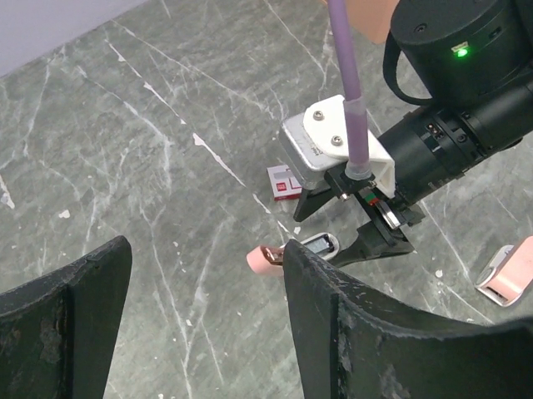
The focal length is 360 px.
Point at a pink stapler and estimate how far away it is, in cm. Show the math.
Pixel: (516, 263)
Edges: (497, 253), (532, 280)
Span in the image = √((532 − 497)² + (280 − 253)²) = 44 px
Physical span ≈ 4.0 cm
Depth = focal length × physical span / span in the image = 360 × 4.0 / 44 = 32.7 cm
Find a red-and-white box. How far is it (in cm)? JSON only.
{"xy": [286, 187], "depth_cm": 38.9}
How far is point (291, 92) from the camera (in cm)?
46.9
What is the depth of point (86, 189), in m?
0.422
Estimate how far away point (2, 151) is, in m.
0.457
